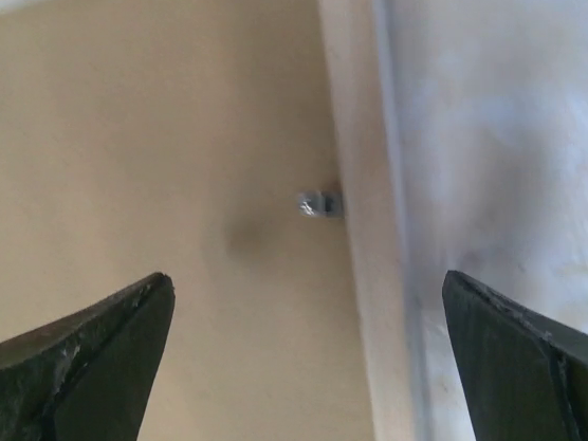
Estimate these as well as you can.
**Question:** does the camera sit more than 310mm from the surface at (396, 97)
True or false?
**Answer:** false

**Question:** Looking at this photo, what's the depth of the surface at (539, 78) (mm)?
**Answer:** 128

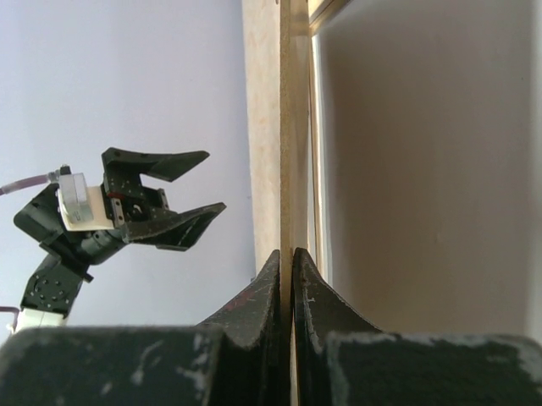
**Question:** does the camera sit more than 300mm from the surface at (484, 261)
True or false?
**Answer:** false

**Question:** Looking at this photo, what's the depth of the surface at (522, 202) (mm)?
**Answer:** 168

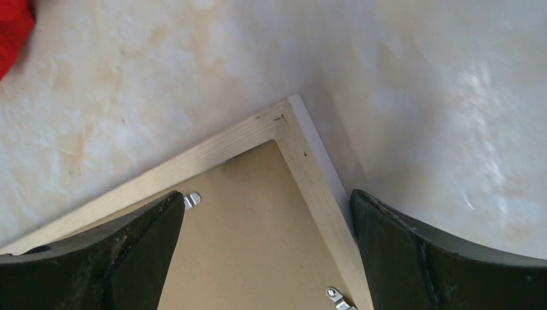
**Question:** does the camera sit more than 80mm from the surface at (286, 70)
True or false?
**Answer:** true

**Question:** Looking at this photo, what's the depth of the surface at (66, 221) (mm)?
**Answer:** 254

